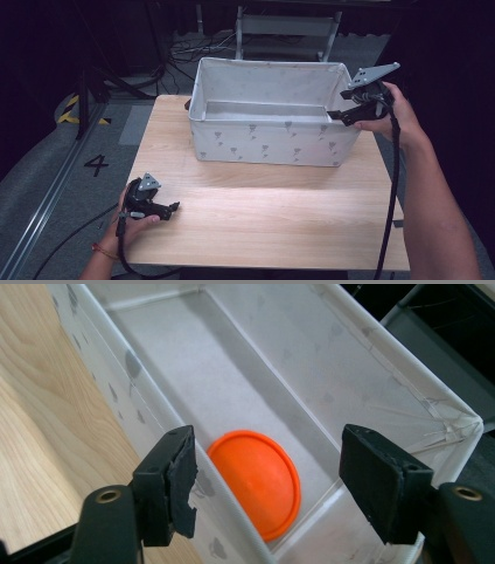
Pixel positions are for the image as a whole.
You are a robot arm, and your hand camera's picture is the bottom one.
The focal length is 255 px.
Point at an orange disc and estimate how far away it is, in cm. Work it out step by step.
Pixel: (257, 480)
Edge pixels: (232, 431), (292, 523)
Apparent size = sqrt((292 - 232)^2 + (523 - 431)^2) = 110 px
Real size: about 15.2 cm
Distance from the camera = focal length * real size / apparent size = 255 * 15.2 / 110 = 35.2 cm
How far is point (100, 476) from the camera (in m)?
0.307
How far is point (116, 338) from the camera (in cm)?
17.7
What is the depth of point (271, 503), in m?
0.351
